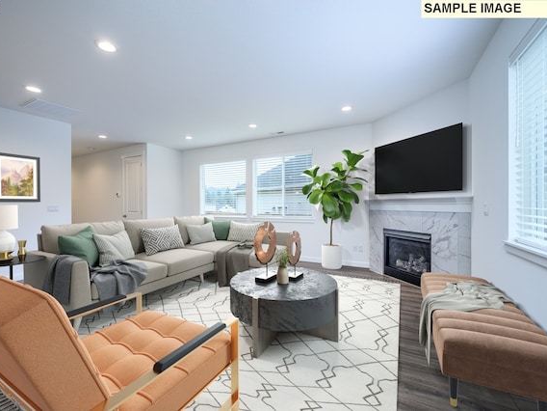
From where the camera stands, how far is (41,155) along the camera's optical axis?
4041 millimetres

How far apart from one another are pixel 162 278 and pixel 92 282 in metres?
0.71

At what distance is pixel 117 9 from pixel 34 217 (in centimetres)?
390

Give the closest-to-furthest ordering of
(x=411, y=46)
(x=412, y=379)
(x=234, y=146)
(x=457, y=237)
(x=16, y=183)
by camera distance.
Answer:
(x=412, y=379) → (x=411, y=46) → (x=457, y=237) → (x=16, y=183) → (x=234, y=146)

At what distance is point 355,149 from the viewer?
469cm

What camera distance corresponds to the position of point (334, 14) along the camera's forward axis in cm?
191

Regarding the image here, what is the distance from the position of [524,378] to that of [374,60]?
8.58 ft

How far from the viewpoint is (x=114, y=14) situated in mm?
1816

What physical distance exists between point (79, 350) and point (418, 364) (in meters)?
2.09

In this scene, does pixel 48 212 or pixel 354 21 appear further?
pixel 48 212

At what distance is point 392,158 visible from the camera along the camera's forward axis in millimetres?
3965

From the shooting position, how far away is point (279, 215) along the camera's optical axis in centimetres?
554

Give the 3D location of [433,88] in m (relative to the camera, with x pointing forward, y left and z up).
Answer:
(3.25, -2.00, 1.46)

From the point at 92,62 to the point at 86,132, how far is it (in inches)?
122

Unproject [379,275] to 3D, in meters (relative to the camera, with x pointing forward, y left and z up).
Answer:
(4.17, -1.71, -1.13)

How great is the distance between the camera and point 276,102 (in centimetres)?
356

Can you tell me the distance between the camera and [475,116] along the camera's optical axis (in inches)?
108

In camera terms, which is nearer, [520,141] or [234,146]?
[520,141]

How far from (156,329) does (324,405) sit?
3.43 ft

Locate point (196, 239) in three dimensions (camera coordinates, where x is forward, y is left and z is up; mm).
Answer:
(4016, 1236, -549)

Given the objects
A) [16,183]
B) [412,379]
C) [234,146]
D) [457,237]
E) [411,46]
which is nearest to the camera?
[412,379]

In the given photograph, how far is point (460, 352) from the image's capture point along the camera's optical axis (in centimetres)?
133

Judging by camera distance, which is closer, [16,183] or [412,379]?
[412,379]
